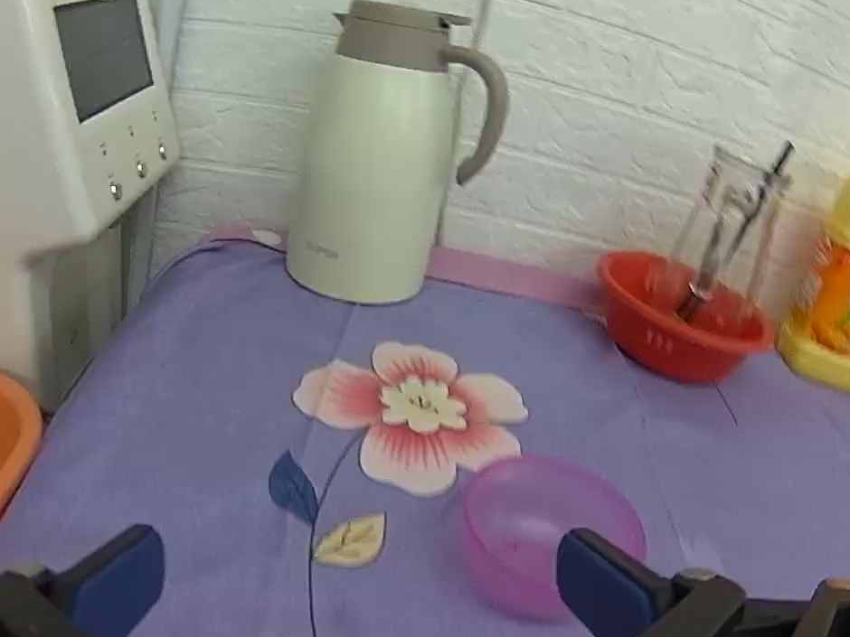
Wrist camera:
- If the red basin at column 681, row 331 swapped spots with whatever lies at the centre of the frame, would the red basin at column 681, row 331 head right or left?
- left
- Which way should the red basin at column 681, row 331 slide to get farther from the centre of the photo, right or left?
- right
